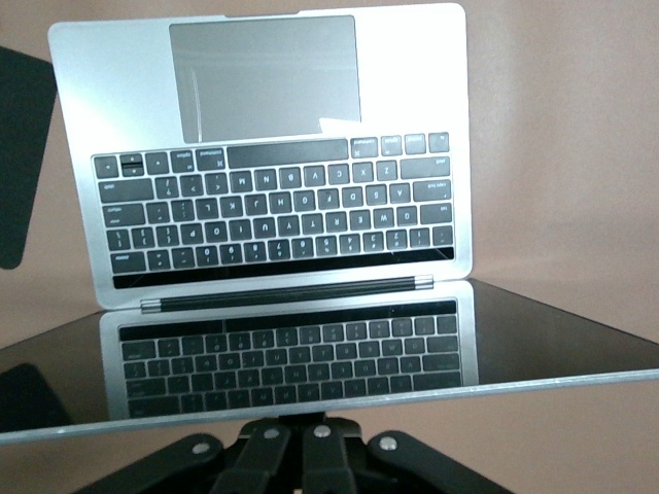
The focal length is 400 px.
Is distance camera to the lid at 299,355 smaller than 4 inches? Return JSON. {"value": false}
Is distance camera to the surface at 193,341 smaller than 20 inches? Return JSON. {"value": true}
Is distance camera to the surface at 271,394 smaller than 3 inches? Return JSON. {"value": false}
